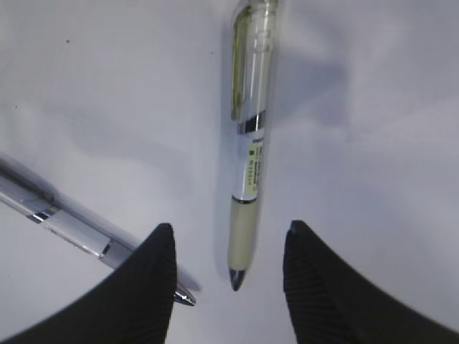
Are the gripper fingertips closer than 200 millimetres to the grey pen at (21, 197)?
yes
